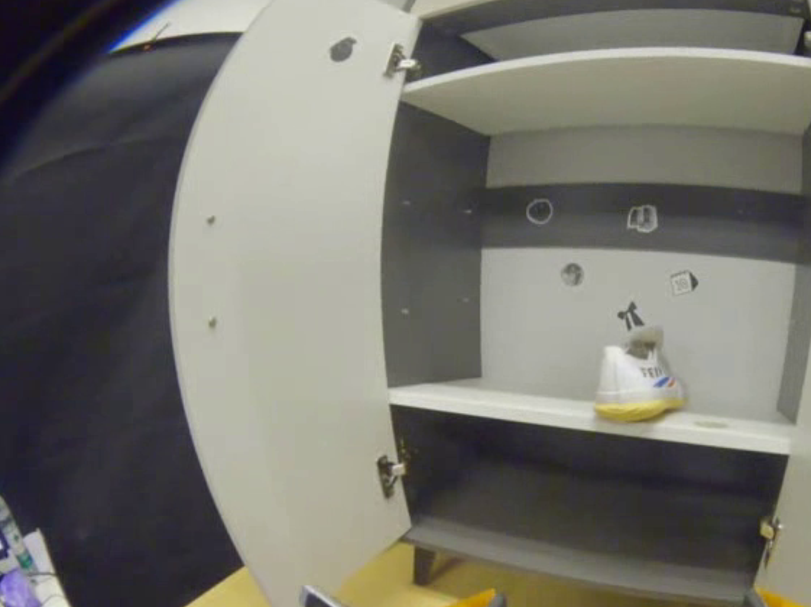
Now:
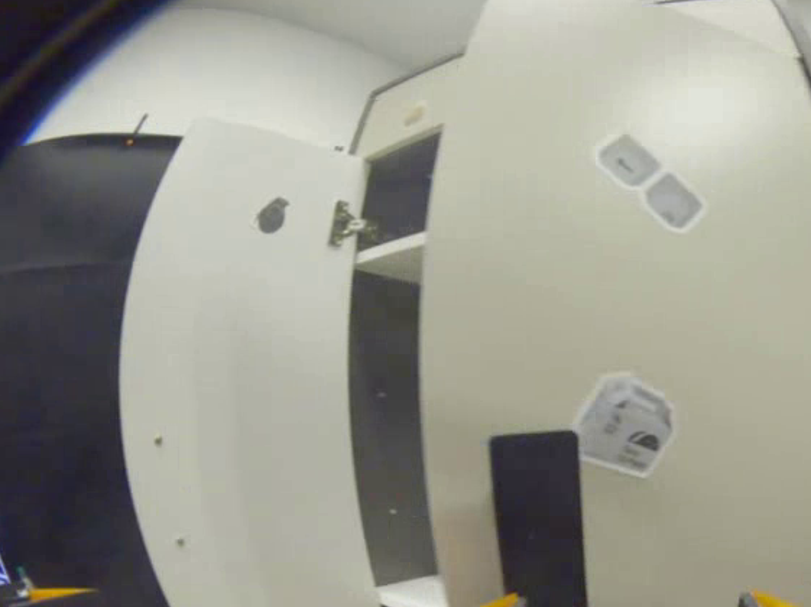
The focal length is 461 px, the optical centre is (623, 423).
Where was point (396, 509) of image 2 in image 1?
[411, 311]
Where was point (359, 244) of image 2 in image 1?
[406, 78]
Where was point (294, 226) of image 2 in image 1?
[358, 58]
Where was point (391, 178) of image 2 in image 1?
[435, 33]
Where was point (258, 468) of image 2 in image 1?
[303, 254]
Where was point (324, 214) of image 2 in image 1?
[384, 52]
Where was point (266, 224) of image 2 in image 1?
[337, 55]
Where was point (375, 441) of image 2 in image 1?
[401, 247]
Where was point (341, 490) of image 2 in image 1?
[371, 285]
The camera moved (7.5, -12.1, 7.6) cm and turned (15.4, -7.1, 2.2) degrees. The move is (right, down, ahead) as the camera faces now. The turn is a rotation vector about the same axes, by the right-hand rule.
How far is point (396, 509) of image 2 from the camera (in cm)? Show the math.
Match in image 1: (411, 311)
Lens distortion: too large to triangulate
Depth ≈ 51.5 cm
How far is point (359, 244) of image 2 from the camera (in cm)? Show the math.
Match in image 1: (406, 78)
Lens distortion: too large to triangulate
Depth ≈ 43.4 cm
